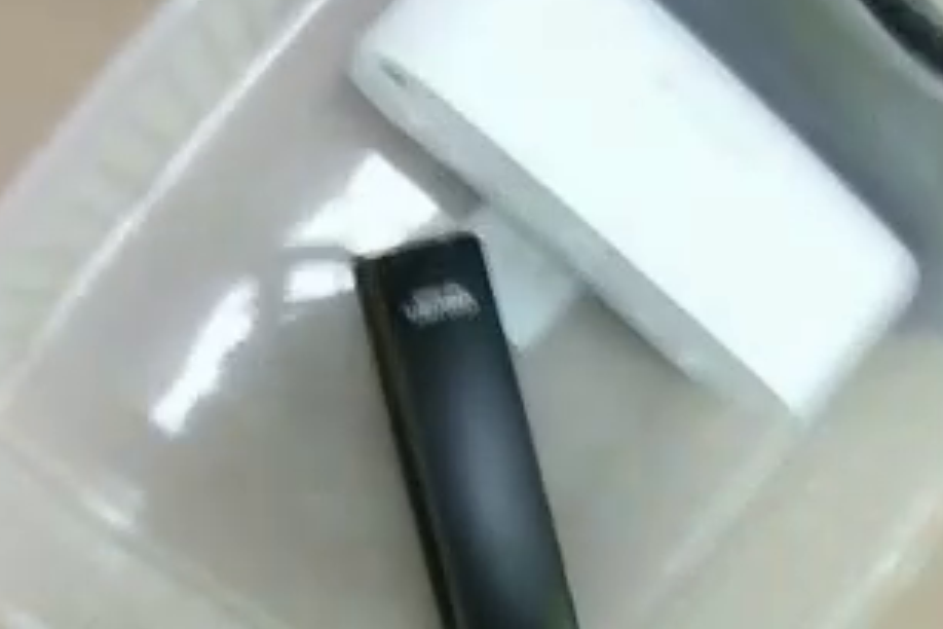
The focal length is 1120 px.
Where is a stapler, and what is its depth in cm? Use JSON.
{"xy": [469, 460], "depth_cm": 26.4}
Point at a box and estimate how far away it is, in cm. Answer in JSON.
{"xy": [633, 201], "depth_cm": 23.1}
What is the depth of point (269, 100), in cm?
28.0
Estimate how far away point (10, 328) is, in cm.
25.4
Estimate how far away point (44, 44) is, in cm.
26.7
